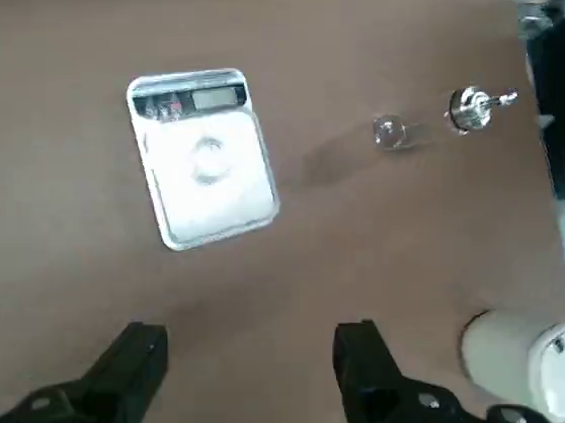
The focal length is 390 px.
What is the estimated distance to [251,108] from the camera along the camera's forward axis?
51.5cm

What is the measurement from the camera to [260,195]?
1.657 ft

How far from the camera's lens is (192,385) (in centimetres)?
49.1

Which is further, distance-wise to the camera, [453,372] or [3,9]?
[453,372]

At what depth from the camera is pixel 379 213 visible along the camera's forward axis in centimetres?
60.6

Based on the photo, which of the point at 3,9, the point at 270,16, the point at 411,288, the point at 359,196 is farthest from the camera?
the point at 411,288

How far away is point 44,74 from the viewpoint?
42.7 cm

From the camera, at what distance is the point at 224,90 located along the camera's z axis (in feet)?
1.605

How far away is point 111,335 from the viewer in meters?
0.455

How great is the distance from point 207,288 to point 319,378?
0.215m

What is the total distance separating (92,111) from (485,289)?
682mm

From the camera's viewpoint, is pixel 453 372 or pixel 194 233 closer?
pixel 194 233

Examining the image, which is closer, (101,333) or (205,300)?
(101,333)

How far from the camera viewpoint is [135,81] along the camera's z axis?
1.497ft

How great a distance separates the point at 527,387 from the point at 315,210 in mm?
391

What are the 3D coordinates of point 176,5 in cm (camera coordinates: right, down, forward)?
(-13.3, -25.9, 48.4)

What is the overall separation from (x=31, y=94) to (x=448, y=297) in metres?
0.662

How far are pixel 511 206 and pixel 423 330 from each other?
0.964 feet

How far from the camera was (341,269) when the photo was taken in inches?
22.78

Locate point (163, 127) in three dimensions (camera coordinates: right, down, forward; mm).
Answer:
(-141, -100, 461)

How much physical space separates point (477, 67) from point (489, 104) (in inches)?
11.32

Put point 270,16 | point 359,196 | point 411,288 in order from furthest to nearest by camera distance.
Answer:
point 411,288 > point 359,196 > point 270,16

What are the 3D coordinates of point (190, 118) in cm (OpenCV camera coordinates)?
(-11.1, -11.3, 47.3)
